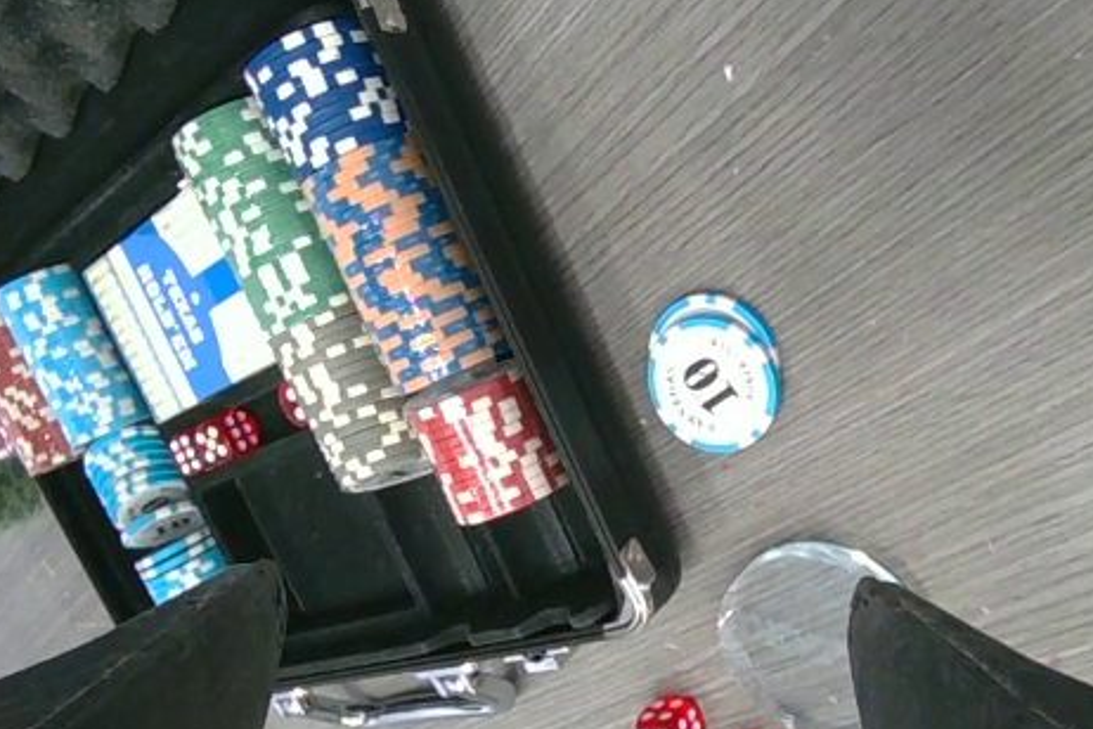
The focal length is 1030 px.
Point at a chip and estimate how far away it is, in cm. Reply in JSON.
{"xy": [715, 372], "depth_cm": 28.8}
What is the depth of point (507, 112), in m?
0.298
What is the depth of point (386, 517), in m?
0.361
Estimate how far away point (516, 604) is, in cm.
33.6
